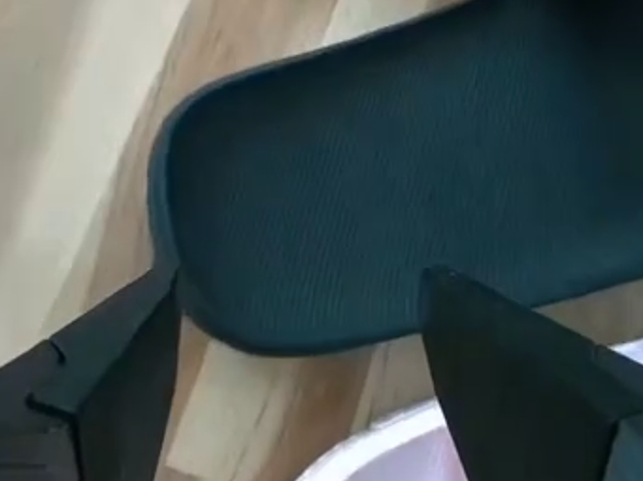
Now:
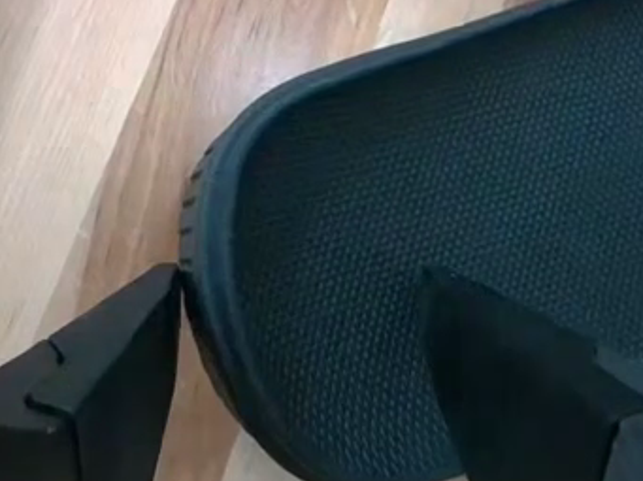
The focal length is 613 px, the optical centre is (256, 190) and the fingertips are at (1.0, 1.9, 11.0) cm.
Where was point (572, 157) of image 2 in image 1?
[436, 131]
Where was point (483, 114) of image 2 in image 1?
[362, 103]
